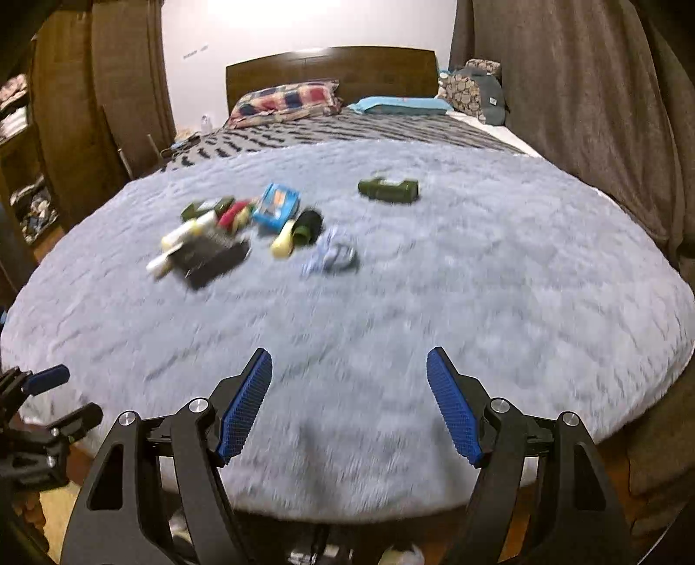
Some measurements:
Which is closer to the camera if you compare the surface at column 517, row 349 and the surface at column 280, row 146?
surface at column 517, row 349

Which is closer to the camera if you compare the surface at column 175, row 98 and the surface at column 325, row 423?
surface at column 325, row 423

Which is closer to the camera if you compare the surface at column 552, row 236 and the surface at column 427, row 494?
surface at column 427, row 494

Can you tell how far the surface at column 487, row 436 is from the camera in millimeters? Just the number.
61

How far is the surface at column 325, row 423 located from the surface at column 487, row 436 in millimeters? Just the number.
108

